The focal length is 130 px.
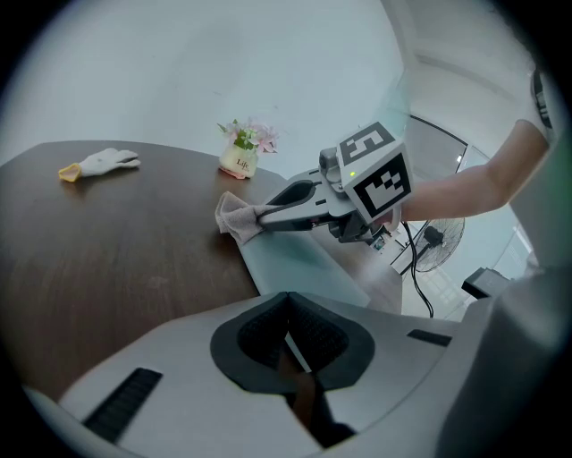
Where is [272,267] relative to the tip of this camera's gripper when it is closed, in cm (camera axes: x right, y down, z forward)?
(-2.7, -0.7, 4.7)

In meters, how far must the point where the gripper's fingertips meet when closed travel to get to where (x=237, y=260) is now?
0.089

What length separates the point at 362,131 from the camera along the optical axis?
120 mm

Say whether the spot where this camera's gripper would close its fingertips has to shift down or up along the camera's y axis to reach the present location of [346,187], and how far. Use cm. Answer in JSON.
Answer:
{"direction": "up", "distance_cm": 8.9}

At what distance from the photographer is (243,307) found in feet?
0.259

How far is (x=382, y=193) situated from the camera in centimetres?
11.2

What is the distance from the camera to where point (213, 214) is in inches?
8.24

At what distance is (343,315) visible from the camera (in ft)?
0.229

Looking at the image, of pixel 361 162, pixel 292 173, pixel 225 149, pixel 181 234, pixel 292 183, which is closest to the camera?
pixel 361 162

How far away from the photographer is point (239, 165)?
391 millimetres

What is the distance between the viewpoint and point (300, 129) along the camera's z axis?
700 millimetres

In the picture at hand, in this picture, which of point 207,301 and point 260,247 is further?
point 260,247

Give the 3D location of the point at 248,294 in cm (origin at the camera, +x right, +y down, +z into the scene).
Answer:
(-4.1, 7.0, 13.2)

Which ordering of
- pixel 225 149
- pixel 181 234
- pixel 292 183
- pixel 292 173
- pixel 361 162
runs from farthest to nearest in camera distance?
pixel 292 173
pixel 225 149
pixel 292 183
pixel 181 234
pixel 361 162

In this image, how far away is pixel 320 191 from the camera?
0.165 metres

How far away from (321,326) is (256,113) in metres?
0.765

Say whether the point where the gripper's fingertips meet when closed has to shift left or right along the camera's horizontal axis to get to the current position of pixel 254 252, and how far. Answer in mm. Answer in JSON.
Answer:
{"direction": "left", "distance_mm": 51}

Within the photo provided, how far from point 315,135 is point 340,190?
2.885ft

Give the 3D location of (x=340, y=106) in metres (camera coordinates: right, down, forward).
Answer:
(0.363, -0.853, 0.723)

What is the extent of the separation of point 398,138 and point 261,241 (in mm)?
193

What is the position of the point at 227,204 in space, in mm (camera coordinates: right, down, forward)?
(-82, -33, 173)

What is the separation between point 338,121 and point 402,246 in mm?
3333

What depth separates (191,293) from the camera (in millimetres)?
103

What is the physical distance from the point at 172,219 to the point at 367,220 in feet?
0.826

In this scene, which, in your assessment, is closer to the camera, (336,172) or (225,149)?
(336,172)

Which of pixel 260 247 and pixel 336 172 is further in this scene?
pixel 260 247

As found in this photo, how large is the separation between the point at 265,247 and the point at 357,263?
0.243 metres
